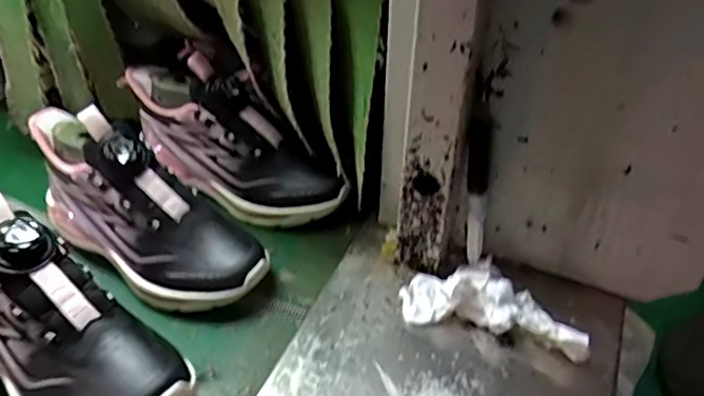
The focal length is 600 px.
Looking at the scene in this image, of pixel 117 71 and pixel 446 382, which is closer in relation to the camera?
pixel 446 382

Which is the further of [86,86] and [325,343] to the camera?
[86,86]

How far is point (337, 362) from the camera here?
0.447 m

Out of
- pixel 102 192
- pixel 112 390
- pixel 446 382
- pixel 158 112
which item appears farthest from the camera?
pixel 158 112

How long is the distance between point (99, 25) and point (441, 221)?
374 millimetres

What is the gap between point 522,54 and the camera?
0.406m

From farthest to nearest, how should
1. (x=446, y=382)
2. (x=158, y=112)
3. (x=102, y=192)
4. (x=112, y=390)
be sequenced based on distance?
(x=158, y=112) → (x=102, y=192) → (x=446, y=382) → (x=112, y=390)

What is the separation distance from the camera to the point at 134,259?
0.513 meters

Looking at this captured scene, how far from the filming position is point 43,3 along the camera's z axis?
567 mm

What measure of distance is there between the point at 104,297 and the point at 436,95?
0.269 metres

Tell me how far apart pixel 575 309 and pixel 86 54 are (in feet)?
1.685

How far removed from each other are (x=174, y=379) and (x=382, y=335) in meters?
0.159

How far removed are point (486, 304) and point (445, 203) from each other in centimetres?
8.6

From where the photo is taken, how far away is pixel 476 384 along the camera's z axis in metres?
0.433

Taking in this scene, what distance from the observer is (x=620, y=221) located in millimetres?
455

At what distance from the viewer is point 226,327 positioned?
506mm

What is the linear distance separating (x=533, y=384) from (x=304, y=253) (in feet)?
0.799

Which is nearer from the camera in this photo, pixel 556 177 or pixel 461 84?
pixel 461 84

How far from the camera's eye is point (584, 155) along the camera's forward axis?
436 mm

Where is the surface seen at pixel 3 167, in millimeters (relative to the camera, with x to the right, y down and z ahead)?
(-402, -35, 689)

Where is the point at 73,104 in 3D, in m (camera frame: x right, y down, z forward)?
(-0.297, -0.100, 0.638)

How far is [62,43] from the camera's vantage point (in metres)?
0.590

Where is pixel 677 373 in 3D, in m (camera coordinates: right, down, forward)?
(0.659, 0.355, 1.211)
